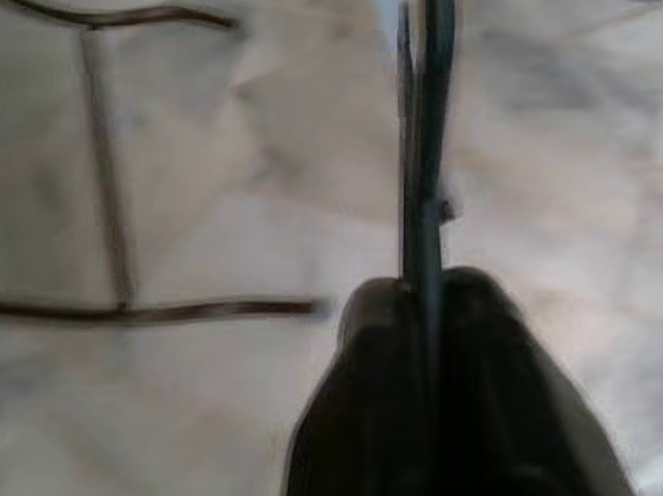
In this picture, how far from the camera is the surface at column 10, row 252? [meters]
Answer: 0.816 m
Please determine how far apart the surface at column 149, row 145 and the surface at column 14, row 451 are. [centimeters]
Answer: 46.6 cm
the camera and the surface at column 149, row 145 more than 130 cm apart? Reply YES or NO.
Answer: NO
